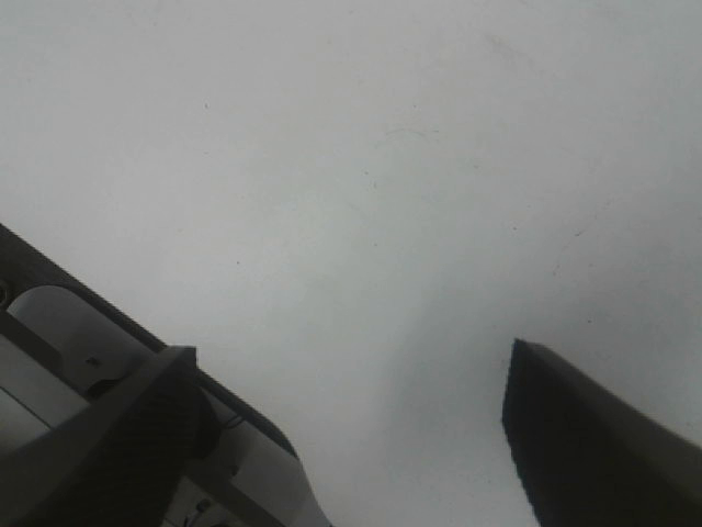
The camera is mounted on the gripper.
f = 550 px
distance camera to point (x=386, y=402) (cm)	27.8
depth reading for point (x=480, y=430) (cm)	27.1
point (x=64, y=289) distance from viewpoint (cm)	30.5
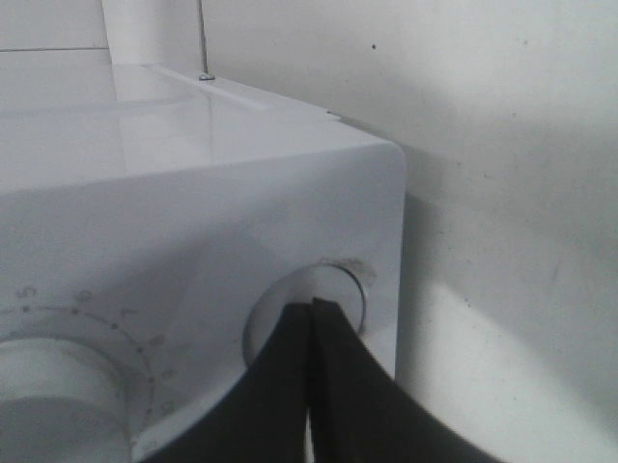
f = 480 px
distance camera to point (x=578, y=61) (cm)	9.7
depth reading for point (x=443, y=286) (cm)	14.4
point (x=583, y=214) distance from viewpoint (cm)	10.1
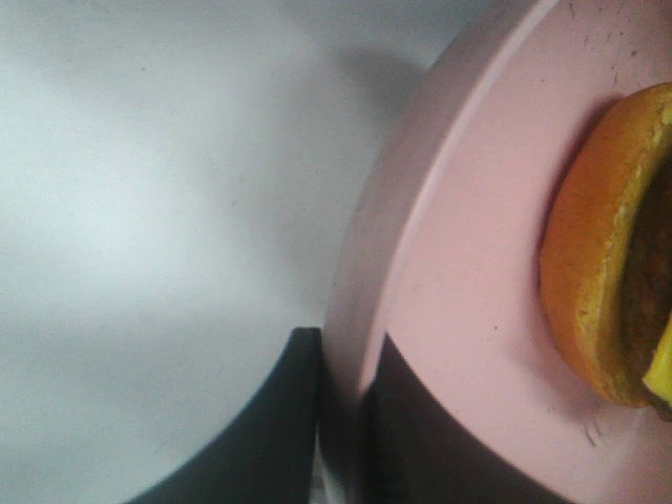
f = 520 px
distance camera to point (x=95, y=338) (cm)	19.0
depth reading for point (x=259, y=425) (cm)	7.8
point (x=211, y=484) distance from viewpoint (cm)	6.3
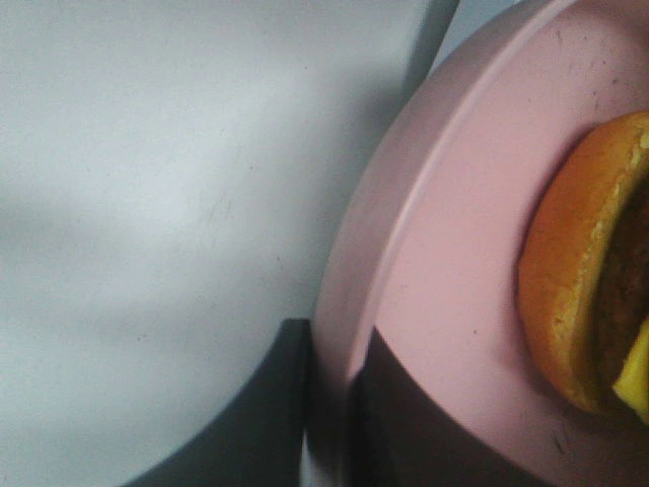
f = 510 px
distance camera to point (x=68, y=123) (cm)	15.3
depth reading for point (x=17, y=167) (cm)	14.8
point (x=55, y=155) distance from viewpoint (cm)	15.3
